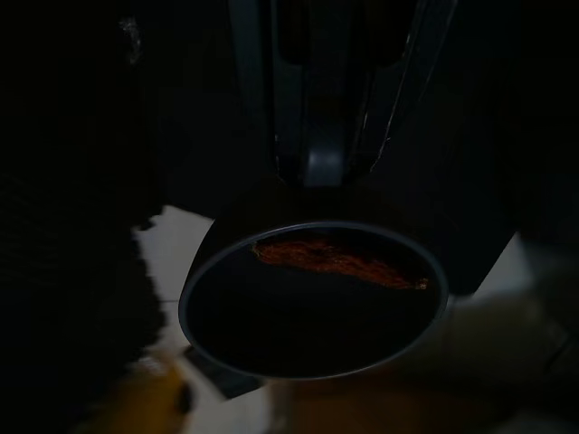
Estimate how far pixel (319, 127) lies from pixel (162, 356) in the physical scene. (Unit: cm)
97.1 cm
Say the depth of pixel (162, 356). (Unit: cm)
91.2 cm
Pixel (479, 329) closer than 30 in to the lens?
nope
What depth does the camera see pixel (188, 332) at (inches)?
5.9 in
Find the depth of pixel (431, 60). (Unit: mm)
65 mm
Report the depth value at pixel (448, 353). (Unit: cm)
95.5 cm
